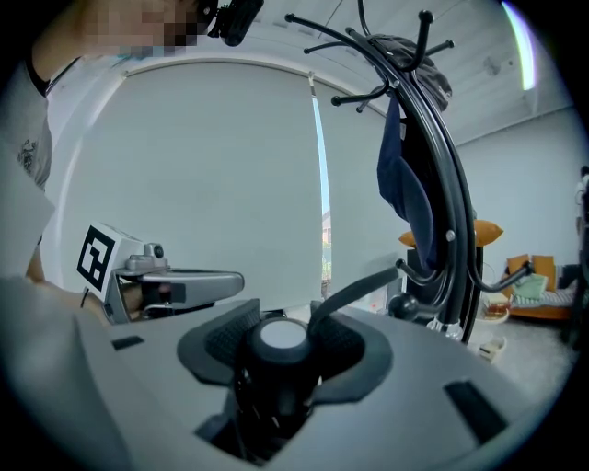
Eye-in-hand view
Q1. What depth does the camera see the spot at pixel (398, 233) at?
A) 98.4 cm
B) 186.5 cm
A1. A

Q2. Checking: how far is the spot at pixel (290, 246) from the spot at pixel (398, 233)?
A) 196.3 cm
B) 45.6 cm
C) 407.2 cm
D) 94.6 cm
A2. D

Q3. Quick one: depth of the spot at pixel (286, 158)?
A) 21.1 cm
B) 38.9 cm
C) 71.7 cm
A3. C

